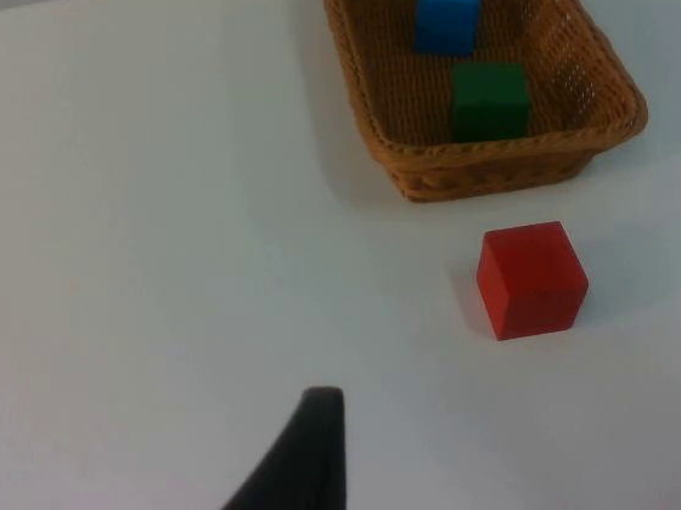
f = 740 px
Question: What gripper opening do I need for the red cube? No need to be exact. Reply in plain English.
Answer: For the red cube, the width is 7 centimetres.

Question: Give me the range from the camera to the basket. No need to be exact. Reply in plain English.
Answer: Measured from the camera, the basket is 48 centimetres away.

